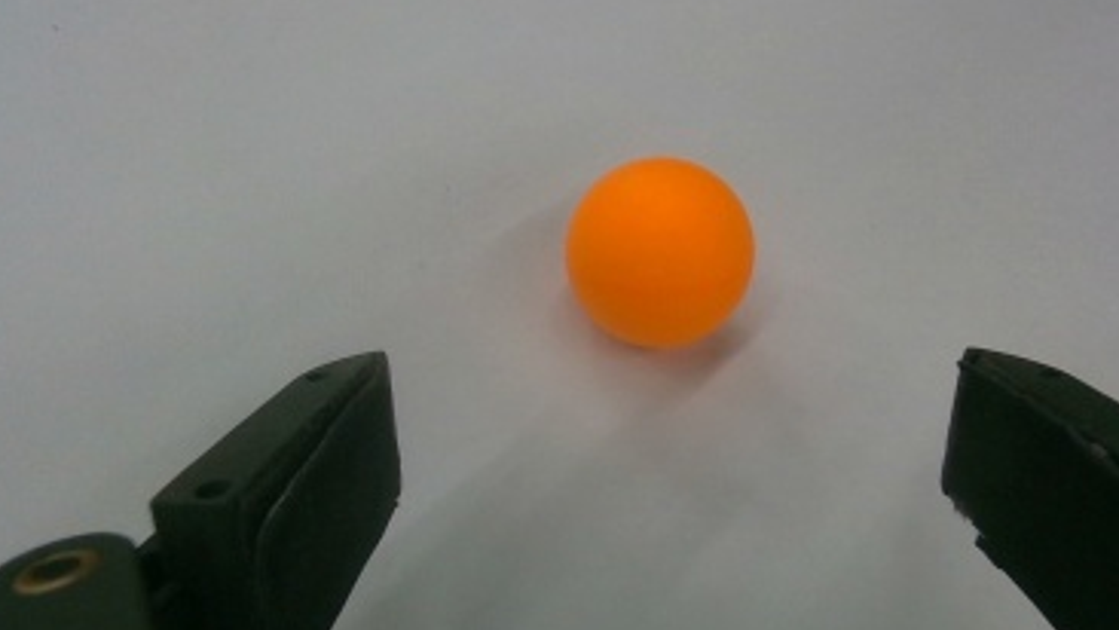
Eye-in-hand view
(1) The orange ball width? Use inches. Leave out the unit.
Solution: 1.5
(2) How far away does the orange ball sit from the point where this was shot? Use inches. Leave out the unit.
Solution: 5.0
